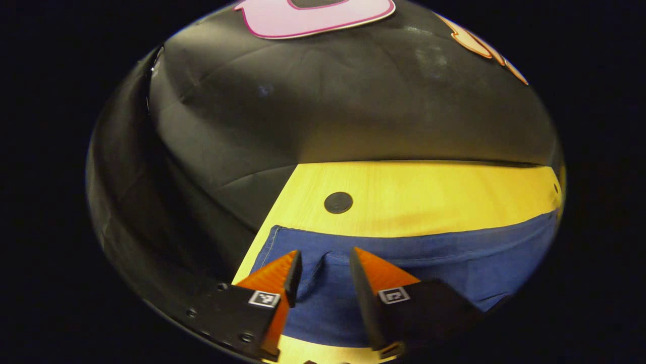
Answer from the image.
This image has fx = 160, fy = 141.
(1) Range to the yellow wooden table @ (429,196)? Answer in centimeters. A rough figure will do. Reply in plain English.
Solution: The z-distance from the camera to the yellow wooden table @ (429,196) is 25 centimeters.
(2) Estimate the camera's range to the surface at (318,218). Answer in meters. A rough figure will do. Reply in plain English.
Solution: The z-distance from the camera to the surface at (318,218) is 0.28 meters.
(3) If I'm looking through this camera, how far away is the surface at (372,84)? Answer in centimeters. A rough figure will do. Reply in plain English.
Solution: The distance between the lens and the surface at (372,84) is 22 centimeters.
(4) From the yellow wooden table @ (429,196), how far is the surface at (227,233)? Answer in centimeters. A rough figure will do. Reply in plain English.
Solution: As the crow flies, the yellow wooden table @ (429,196) to the surface at (227,233) is 66 centimeters.
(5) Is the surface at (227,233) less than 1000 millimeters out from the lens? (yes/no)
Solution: yes
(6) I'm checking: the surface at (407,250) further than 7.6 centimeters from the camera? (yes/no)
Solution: yes
